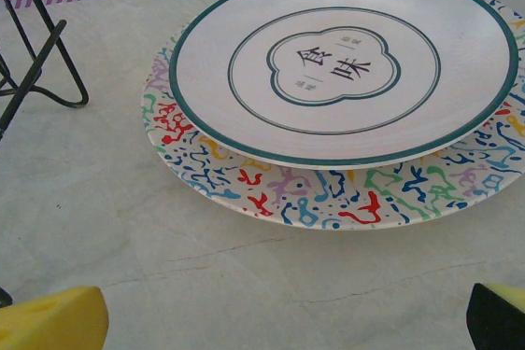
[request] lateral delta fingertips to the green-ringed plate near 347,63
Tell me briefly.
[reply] Estimate: 4.0 cm to the right.
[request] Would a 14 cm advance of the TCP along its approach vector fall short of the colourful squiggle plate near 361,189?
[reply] Nope
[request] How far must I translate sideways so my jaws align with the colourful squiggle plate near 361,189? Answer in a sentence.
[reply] It's 3.6 cm to the right.
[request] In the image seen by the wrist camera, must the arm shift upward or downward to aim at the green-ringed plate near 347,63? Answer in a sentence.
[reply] The gripper should go up.
